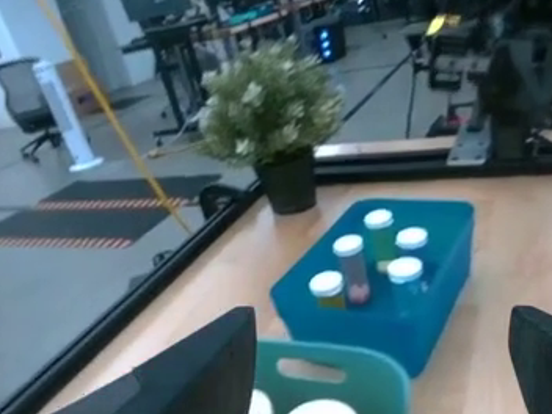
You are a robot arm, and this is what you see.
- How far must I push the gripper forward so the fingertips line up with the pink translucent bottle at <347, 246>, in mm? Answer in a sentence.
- For the fingertips to be even with the pink translucent bottle at <347, 246>, the arm must advance 328 mm.
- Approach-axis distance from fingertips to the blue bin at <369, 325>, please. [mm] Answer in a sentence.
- In the pointing direction, the distance still to close between the jaws and the blue bin at <369, 325> is 221 mm.
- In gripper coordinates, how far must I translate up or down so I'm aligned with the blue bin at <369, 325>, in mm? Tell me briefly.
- It's 121 mm down in the gripper's frame.
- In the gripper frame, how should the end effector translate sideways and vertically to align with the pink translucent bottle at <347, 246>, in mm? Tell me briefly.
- Go 5 mm left and 102 mm down.
